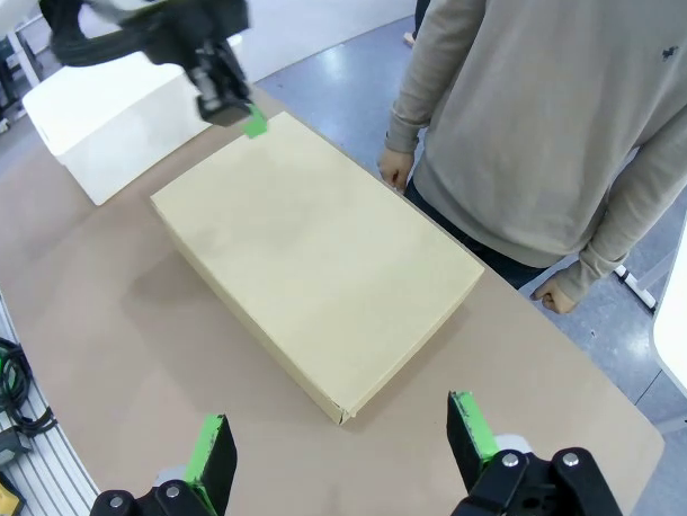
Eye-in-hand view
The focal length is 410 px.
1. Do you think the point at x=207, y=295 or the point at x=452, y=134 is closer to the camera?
the point at x=207, y=295
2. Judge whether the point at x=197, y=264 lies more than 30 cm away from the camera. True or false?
true
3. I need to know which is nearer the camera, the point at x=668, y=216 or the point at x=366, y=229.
the point at x=366, y=229
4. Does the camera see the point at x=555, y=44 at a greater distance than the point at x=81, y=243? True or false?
false
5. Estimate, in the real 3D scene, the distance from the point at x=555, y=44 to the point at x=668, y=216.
212.5 cm
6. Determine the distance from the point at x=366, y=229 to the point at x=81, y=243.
45.8 cm
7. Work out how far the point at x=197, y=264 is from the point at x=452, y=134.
43.4 cm
